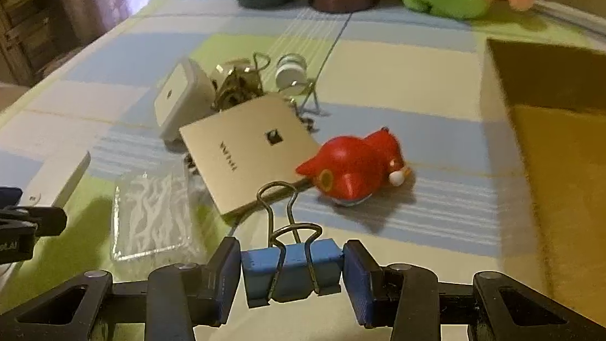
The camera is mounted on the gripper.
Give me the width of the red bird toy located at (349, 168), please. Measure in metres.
0.044 m
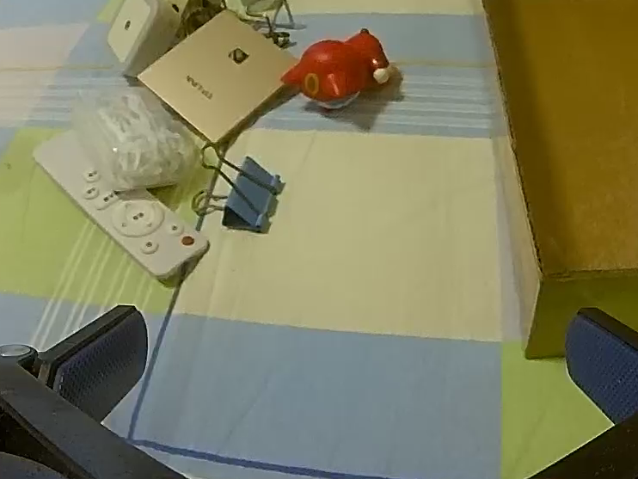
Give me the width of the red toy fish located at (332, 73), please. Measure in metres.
0.045 m
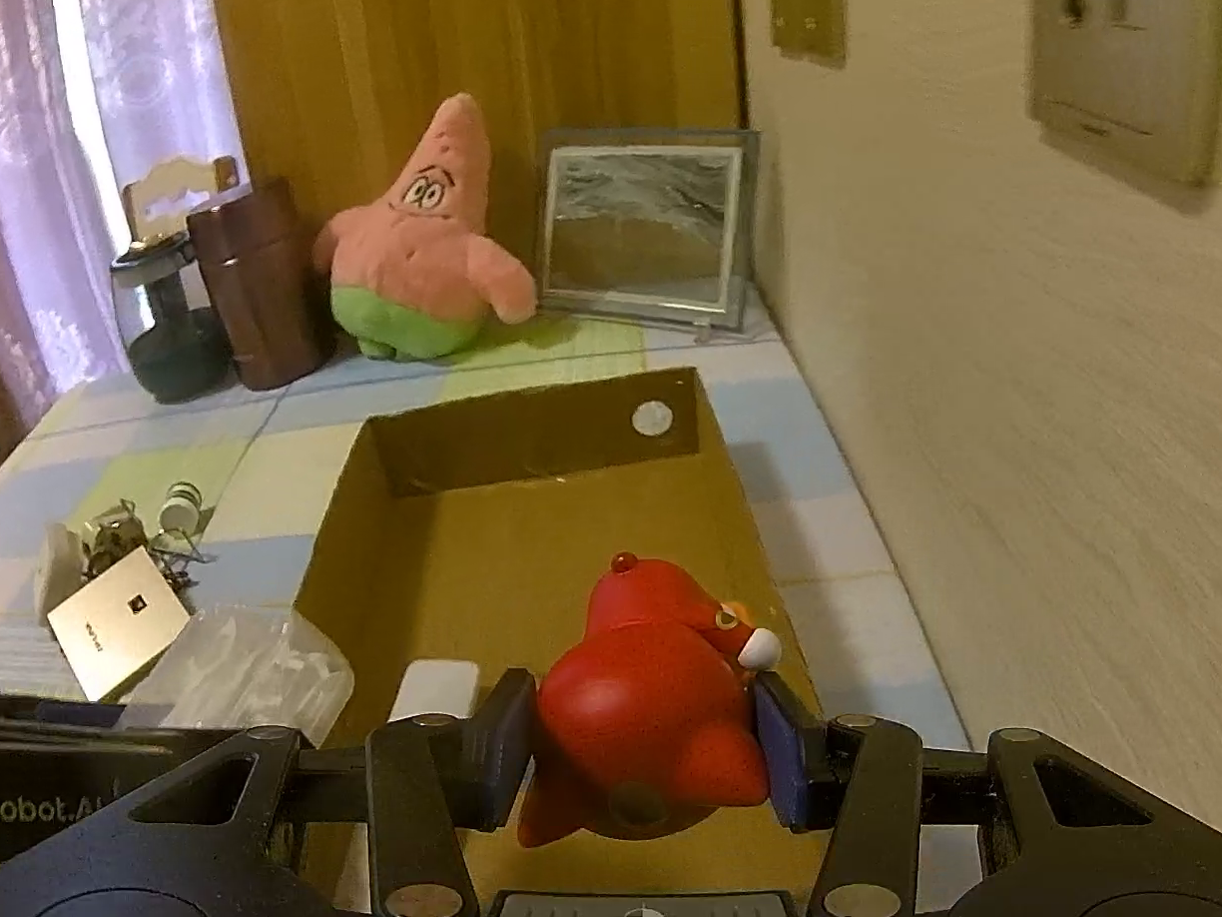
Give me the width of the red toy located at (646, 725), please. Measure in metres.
0.037 m
